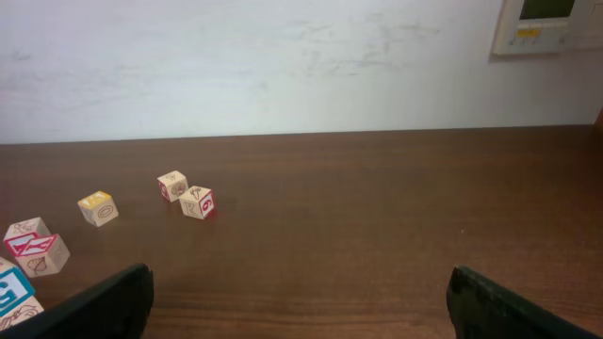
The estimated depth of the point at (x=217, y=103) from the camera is 61.8 centimeters.
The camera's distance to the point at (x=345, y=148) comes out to 57.4 centimeters.
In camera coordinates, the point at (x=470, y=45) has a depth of 55.6 centimeters.
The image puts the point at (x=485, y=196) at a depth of 42.3 centimeters.
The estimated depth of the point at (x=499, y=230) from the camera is 36.1 centimeters.
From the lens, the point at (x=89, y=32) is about 55.8 centimeters away.
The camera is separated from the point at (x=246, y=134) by 65.0 centimeters.
